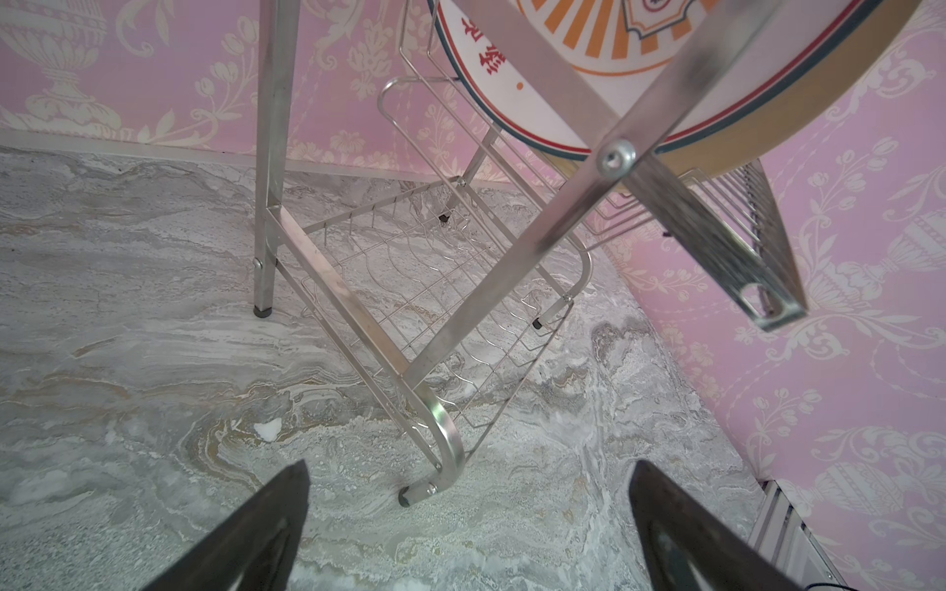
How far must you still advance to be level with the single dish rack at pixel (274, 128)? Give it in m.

Roughly 0.154 m ahead of the tips.

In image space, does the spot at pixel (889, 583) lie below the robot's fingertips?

Yes.

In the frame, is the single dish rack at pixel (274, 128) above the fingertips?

Yes.

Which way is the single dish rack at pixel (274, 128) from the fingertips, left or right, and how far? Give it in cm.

For the single dish rack at pixel (274, 128): 11.6 cm to the left.

